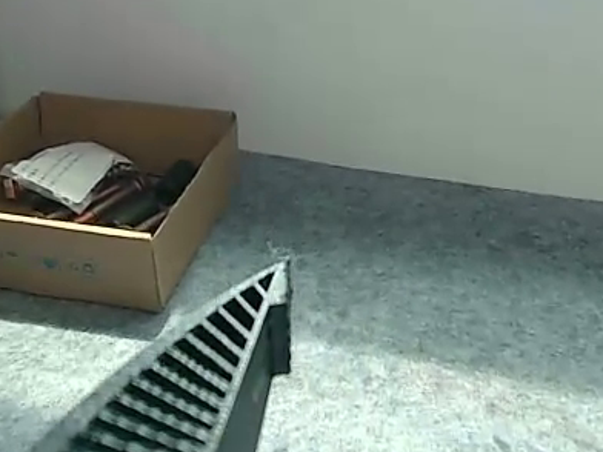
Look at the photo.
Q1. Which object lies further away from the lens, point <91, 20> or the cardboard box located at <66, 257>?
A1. Point <91, 20>

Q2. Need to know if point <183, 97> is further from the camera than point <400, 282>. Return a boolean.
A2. True

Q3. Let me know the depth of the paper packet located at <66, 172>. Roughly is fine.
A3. 44cm

